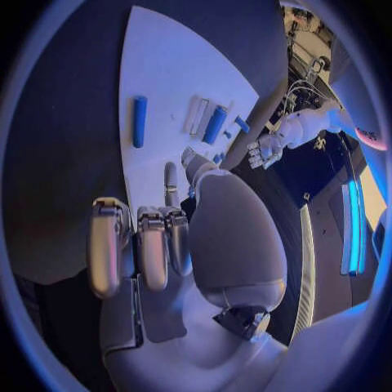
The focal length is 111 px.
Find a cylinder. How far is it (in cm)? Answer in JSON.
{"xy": [140, 121], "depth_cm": 10.3}
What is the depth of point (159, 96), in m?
0.11
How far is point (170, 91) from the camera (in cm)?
11.5
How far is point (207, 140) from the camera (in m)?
0.20
